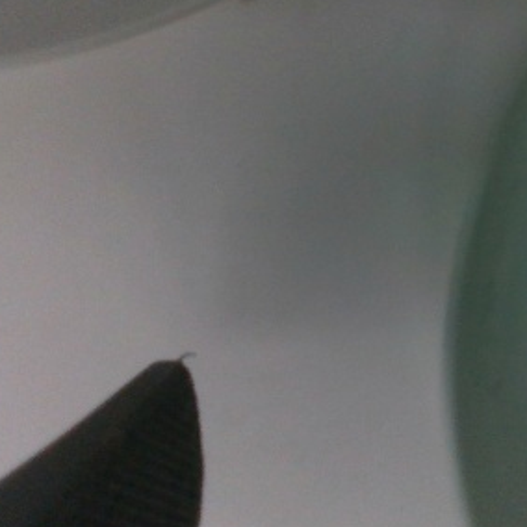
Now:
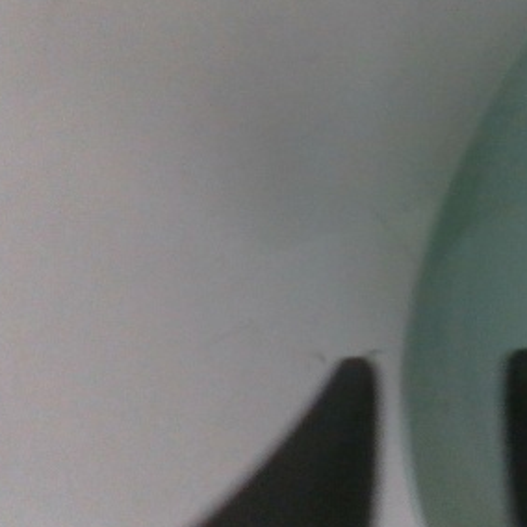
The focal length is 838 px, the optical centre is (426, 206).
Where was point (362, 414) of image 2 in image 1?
on the gripper
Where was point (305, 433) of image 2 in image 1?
on the gripper
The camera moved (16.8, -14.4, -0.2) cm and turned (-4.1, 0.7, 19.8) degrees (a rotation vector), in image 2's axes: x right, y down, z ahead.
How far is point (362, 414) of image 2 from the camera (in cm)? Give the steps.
In image 1: it moves with the camera, so can't triangulate
Estimated depth ~ 9.9 cm
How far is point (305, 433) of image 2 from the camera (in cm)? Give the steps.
In image 1: it moves with the camera, so can't triangulate
Estimated depth ~ 9.2 cm
